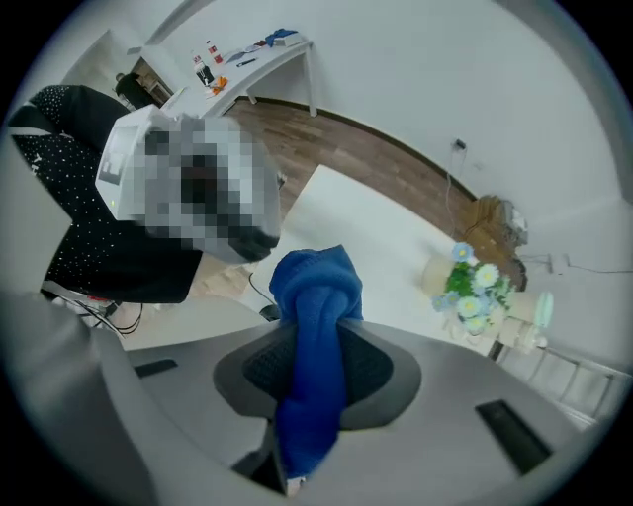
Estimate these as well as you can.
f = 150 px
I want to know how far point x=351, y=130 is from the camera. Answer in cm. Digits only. 121.1
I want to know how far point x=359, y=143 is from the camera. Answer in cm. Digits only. 119.0
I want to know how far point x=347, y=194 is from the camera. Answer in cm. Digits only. 36.6
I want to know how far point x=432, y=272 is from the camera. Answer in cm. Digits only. 29.5
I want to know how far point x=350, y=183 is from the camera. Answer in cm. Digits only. 36.7
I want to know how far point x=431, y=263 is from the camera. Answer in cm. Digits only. 31.4
